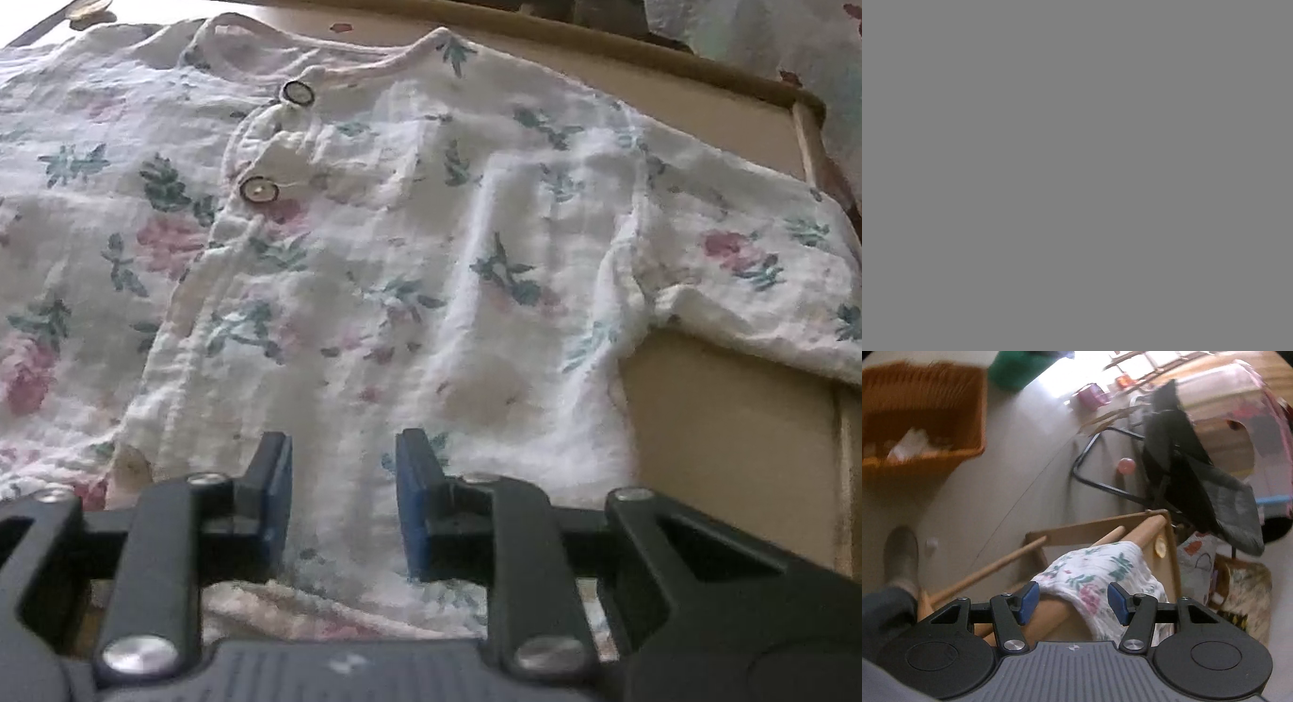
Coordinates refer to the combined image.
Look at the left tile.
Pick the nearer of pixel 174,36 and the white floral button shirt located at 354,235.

the white floral button shirt located at 354,235

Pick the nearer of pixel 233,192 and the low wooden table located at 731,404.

the low wooden table located at 731,404

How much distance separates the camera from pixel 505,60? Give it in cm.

32.1 cm

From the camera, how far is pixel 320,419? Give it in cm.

20.0 cm

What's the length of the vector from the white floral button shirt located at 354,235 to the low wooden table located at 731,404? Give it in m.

0.144 m

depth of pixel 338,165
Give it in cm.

26.9 cm

